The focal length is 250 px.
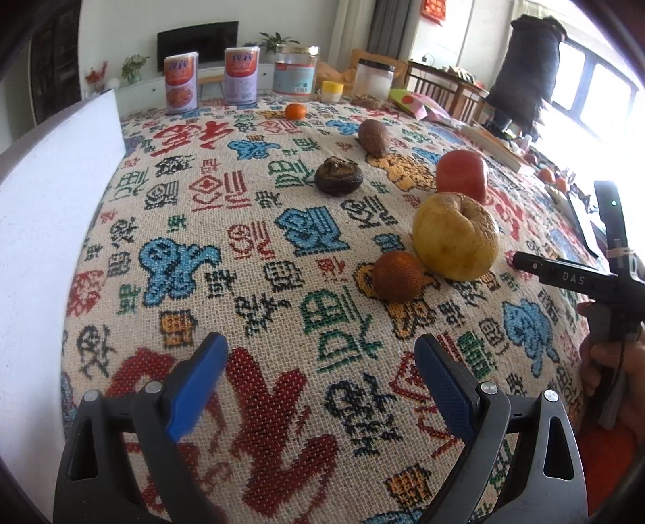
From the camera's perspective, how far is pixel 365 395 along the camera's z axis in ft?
0.361

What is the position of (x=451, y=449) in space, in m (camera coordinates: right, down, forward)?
(0.070, 0.097, 0.091)

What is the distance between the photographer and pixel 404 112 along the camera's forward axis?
0.500 metres

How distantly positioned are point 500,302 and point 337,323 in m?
0.139

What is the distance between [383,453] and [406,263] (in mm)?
102

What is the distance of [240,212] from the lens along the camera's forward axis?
0.597 ft

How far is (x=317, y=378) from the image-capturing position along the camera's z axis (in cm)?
11.3

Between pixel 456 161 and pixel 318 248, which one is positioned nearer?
pixel 318 248

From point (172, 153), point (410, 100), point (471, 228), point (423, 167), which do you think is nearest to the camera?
point (471, 228)

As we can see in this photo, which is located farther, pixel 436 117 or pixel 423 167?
pixel 436 117

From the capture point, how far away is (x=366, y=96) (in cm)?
45.5

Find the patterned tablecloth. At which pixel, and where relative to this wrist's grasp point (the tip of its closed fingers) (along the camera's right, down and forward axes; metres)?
(250, 241), offset (-0.046, -0.052, 0.033)

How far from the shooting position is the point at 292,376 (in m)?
0.112

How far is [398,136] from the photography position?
0.363 metres

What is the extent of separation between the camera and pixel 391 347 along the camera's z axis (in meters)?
0.129

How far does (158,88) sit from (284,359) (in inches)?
113.14

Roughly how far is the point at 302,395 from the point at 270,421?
0.020 metres

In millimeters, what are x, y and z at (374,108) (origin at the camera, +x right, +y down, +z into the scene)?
(124, -355, 468)
